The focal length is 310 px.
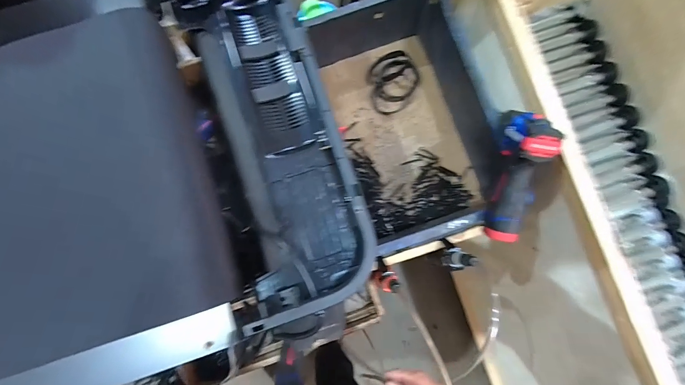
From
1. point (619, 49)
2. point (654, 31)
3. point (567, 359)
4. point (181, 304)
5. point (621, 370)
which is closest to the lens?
point (181, 304)

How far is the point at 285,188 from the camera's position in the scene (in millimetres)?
424

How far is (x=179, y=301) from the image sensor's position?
1.323 feet

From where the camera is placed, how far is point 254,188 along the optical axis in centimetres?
43.5

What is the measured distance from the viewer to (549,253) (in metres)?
0.63

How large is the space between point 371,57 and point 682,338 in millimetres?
1208

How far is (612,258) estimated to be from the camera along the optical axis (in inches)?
18.09

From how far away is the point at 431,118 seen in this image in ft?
2.38

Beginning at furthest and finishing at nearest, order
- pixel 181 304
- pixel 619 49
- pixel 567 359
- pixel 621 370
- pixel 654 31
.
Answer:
pixel 619 49 > pixel 654 31 > pixel 567 359 > pixel 621 370 > pixel 181 304

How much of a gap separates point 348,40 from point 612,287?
70.1 centimetres

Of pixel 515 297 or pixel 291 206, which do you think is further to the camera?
pixel 515 297

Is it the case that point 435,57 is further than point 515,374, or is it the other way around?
point 515,374

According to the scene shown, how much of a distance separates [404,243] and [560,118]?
306 mm

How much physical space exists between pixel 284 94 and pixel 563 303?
25.81 inches

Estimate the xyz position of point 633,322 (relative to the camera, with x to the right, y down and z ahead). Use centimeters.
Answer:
(42.5, 19.0, 45.7)

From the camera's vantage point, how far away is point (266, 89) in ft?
1.47

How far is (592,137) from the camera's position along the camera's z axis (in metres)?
0.92

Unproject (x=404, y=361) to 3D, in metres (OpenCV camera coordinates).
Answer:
(0.228, 0.623, 1.153)

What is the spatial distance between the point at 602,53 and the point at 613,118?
0.626ft

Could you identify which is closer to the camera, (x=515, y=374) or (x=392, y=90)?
(x=392, y=90)

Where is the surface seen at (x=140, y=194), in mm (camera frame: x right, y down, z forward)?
(-537, 5, 830)

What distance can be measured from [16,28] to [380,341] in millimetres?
1235

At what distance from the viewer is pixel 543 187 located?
0.55m
